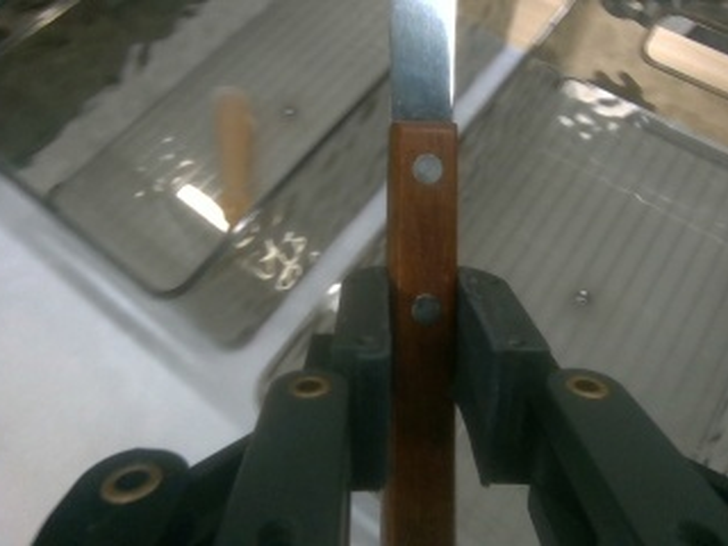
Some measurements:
Query: The spot at column 419, row 228 and pixel column 285, row 135: which is further from the camera?
Result: Pixel column 285, row 135
Query: What's the camera's distance to pixel column 153, row 437 (centimetres)?
Result: 22.5 cm
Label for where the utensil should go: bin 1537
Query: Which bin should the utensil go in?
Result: Bin 1537
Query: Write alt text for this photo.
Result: A dark robotic gripper holds a metal utensil by its riveted wooden handle above a sink with clear trays.
Query: Given pixel column 394, row 246 and pixel column 185, row 92, return the one closer to the camera.
Result: Pixel column 394, row 246
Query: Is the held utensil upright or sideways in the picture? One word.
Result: Upright
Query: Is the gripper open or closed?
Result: Closed around a handle
